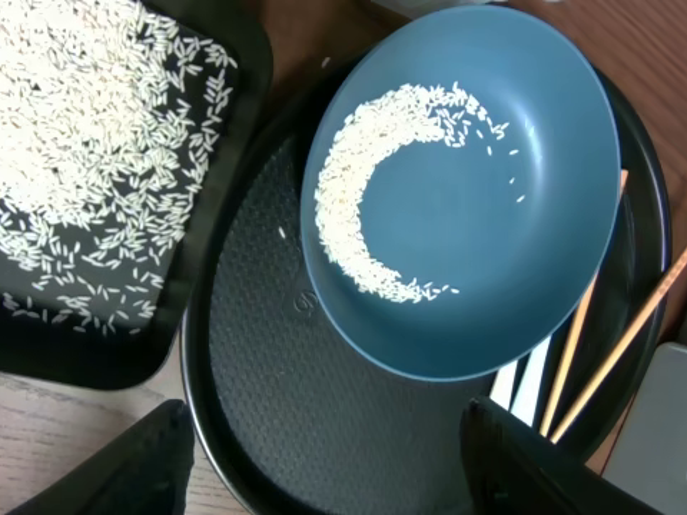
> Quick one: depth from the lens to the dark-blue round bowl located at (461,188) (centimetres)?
Approx. 30cm.
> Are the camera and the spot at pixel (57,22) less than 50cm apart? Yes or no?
Yes.
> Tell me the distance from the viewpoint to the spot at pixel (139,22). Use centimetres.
Approx. 22cm.
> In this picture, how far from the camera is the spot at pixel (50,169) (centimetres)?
Approx. 22cm.
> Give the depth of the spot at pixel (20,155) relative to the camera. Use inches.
Approx. 8in.
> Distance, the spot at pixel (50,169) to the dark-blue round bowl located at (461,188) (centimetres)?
Approx. 23cm.
